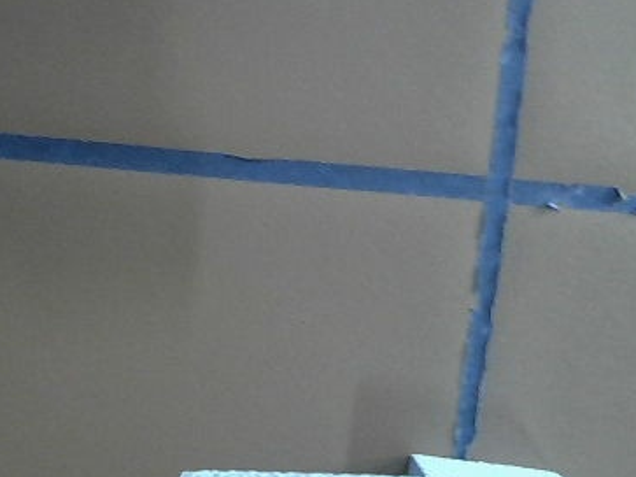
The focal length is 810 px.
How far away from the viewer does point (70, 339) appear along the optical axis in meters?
0.305

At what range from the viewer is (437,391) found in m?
0.323

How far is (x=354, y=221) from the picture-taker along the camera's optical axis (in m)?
0.314

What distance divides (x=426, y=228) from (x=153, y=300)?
10.9 cm

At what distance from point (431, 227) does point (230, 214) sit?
0.078m

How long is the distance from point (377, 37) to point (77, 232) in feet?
0.442

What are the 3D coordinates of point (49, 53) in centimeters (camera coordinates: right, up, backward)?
(-9.9, 6.8, -29.6)

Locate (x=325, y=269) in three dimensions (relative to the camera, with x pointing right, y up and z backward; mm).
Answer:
(3, -12, -314)

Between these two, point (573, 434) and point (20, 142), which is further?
point (573, 434)

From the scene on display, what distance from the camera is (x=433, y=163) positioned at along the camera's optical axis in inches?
12.44

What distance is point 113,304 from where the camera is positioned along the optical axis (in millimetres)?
306

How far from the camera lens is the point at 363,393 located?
320 mm

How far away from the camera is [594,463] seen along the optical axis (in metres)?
0.333

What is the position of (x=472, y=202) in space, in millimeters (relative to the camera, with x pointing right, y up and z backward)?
(59, 14, -319)

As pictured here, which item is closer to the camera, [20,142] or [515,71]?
[20,142]

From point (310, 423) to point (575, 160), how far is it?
0.145 m

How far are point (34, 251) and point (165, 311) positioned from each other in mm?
54

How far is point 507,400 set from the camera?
0.327m

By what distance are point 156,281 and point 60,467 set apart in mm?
81

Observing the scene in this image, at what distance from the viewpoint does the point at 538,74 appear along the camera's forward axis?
318 mm
